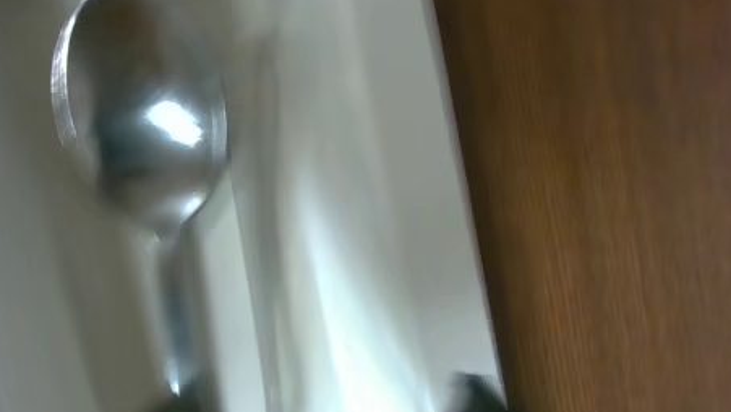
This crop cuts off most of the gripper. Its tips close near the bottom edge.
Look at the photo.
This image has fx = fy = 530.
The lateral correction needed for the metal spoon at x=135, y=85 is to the left.
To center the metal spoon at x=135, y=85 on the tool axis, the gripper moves 5.2 centimeters to the left and 4.3 centimeters up.
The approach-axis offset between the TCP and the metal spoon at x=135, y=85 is 6.7 centimeters.
